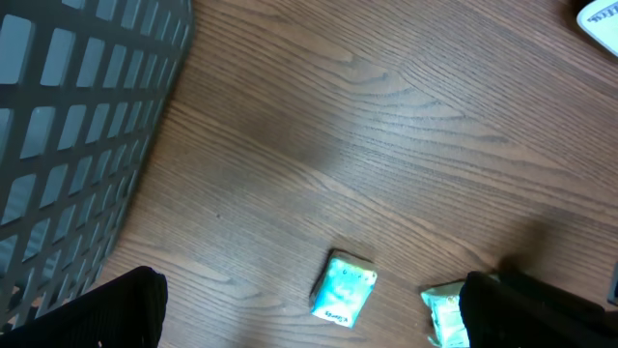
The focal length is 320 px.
Operator: Lateral shift needed to align the end effector with the grey basket at pixel (93, 52), in millimeters?
Robot: Left by 111 mm
Operator: Along the gripper's forward direction, how far do the fingertips have left to the grey basket at pixel (93, 52), in millimeters?
Robot: 99 mm
Operator: Tell me whether the grey basket at pixel (93, 52) is above or below the gripper axis in the wrist view, and how far. Answer in millimeters.
Robot: Up by 58 mm
